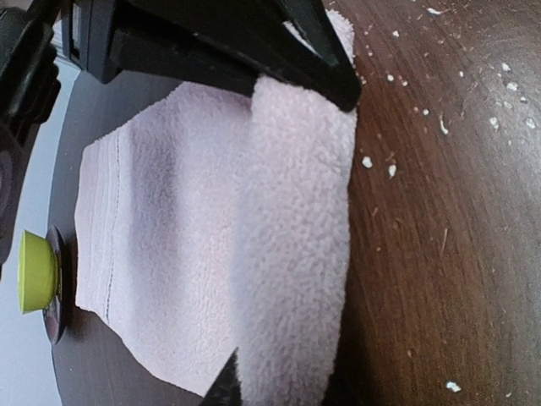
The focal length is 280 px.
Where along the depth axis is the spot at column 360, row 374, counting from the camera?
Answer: around 85 mm
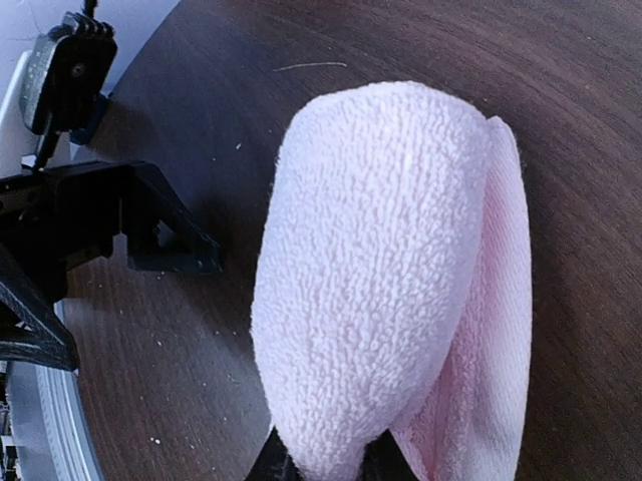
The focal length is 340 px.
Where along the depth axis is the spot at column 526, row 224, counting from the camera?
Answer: around 91 mm
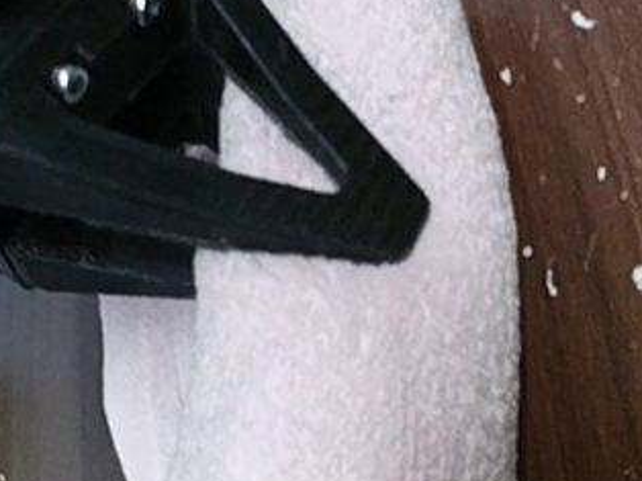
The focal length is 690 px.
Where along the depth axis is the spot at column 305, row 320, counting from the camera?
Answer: around 102 mm
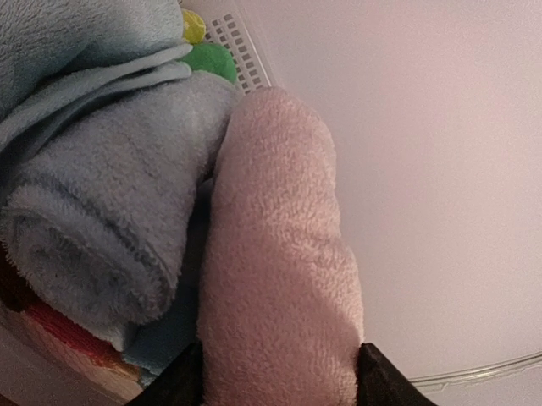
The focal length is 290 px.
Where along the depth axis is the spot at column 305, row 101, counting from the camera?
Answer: around 337 mm
